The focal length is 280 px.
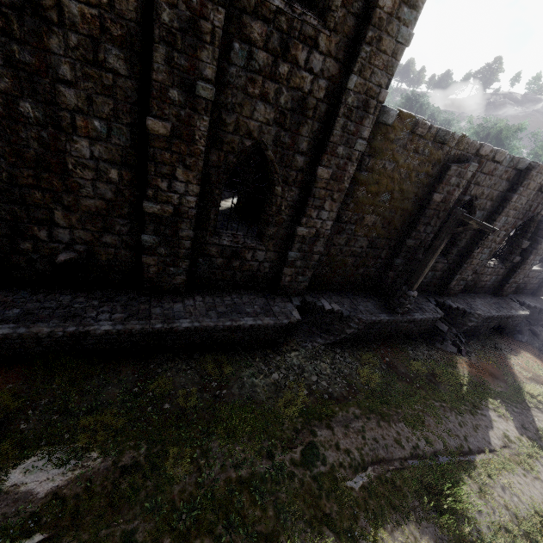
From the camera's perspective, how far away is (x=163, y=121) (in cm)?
625

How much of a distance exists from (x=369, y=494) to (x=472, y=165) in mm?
11239

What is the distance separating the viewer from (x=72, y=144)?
20.6 feet

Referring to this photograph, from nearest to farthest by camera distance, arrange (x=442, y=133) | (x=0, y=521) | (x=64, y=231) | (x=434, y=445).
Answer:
(x=0, y=521)
(x=64, y=231)
(x=434, y=445)
(x=442, y=133)

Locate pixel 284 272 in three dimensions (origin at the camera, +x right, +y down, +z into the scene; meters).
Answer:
(0.47, 0.03, 10.11)

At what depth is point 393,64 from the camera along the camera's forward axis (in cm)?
732

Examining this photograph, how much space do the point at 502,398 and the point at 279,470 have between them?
34.4 ft

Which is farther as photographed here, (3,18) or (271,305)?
(271,305)

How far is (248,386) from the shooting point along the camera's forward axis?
816 centimetres

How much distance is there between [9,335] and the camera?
6.33 metres

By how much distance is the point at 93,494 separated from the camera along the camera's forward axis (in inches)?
202

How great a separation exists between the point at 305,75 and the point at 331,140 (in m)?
1.77

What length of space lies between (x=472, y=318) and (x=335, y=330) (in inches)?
336

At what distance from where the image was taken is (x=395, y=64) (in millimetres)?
7336

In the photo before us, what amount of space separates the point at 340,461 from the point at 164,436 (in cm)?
443

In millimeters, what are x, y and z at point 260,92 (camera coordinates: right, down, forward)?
(-283, -4478, 6885)

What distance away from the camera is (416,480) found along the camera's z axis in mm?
6952

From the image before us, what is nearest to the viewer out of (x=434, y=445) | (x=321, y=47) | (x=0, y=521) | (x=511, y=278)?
(x=0, y=521)

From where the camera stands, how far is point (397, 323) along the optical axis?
460 inches

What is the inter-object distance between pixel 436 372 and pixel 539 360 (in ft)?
29.4

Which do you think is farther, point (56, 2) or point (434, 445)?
point (434, 445)

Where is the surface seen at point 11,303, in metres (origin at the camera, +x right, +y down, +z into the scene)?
(-6.72, 0.82, 7.13)
